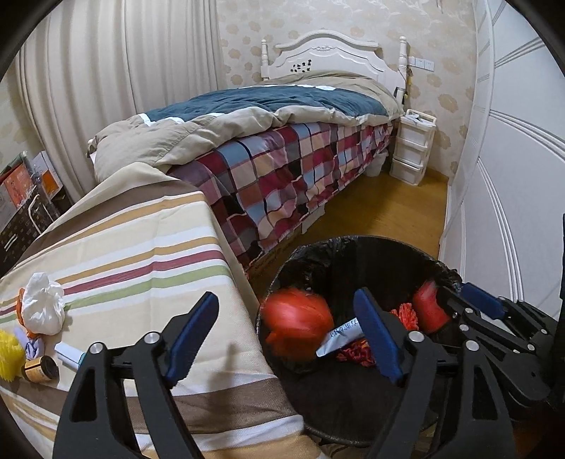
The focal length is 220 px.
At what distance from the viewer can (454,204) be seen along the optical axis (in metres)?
1.135

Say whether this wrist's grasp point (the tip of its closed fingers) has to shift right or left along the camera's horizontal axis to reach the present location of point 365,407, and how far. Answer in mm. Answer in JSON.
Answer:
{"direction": "right", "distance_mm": 95}

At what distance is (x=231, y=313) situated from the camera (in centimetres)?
14.8

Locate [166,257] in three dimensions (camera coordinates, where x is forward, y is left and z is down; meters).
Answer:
(0.189, 0.114, 0.019)

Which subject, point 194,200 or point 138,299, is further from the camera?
point 194,200

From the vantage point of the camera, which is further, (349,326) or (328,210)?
(328,210)

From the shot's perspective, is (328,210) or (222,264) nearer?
(222,264)

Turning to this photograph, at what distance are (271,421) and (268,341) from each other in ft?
0.395

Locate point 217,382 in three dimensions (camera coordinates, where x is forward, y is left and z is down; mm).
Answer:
(108, 41, 90)

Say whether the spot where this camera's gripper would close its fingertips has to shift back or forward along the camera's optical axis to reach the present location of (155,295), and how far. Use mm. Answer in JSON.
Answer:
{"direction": "forward", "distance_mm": 26}

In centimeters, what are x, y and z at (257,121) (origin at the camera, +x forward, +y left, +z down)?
(49.5, 6.6, -29.5)

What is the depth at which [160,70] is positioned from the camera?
129.6 cm

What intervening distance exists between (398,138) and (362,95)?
48.9 cm

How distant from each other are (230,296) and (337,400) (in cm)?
18.5

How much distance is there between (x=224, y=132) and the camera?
433mm

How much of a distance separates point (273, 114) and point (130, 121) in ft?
2.762

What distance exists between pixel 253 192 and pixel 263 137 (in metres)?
0.151

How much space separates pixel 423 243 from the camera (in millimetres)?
1055

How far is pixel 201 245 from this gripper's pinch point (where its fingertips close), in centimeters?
10.8

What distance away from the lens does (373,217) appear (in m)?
1.227

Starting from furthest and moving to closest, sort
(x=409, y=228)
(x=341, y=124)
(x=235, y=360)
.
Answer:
(x=409, y=228) → (x=341, y=124) → (x=235, y=360)

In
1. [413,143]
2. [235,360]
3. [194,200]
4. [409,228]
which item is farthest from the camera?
[413,143]

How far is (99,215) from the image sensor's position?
0.794 ft

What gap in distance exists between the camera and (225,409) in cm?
9.5

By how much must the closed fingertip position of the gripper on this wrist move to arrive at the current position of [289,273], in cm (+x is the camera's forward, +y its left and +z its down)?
(13.4, -0.8, 0.9)

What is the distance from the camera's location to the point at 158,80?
1341 millimetres

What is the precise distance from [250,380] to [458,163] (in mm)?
2120
